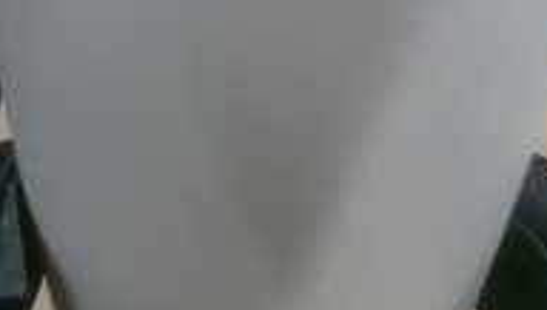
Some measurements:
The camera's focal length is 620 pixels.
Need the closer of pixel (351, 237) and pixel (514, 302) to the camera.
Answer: pixel (351, 237)
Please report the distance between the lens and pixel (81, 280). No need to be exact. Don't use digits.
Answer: seven centimetres
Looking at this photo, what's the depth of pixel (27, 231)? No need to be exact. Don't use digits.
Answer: eight centimetres
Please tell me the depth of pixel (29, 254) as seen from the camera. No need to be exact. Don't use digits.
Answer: eight centimetres
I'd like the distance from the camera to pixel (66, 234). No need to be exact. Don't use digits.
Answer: seven centimetres
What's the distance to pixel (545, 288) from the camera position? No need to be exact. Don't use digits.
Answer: eight centimetres
